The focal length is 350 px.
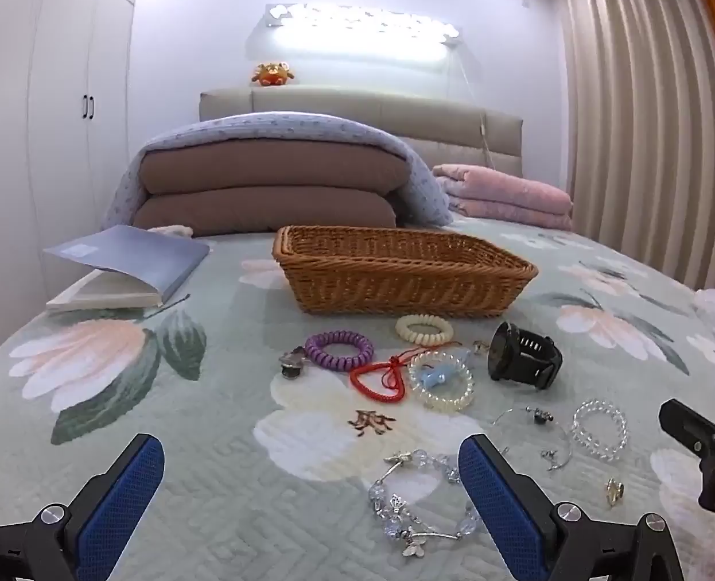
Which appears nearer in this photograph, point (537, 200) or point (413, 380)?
point (413, 380)

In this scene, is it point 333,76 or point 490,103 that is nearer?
point 333,76

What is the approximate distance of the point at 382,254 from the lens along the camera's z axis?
0.493 m

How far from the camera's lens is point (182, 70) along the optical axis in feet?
5.327

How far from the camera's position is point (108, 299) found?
346 mm

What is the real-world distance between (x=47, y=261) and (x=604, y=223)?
287.0 centimetres

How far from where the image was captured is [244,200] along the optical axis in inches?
29.11

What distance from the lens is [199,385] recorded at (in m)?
0.229

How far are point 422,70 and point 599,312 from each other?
2.000 meters

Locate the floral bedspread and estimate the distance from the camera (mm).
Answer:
(218, 543), 118 mm

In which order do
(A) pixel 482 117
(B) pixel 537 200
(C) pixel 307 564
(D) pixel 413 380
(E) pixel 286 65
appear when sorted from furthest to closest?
(A) pixel 482 117 > (E) pixel 286 65 > (B) pixel 537 200 > (D) pixel 413 380 > (C) pixel 307 564

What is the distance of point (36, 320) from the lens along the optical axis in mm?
311

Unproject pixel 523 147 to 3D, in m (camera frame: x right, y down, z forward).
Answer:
(1.153, -1.002, 2.109)

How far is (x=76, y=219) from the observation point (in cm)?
122.4

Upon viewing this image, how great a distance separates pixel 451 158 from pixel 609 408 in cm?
188.9

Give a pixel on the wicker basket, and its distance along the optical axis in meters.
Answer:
[402, 281], 0.338 meters

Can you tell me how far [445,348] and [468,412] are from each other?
87mm

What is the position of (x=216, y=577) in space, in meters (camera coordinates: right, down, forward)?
(-0.055, 0.118, 0.102)

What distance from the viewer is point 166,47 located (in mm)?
1543
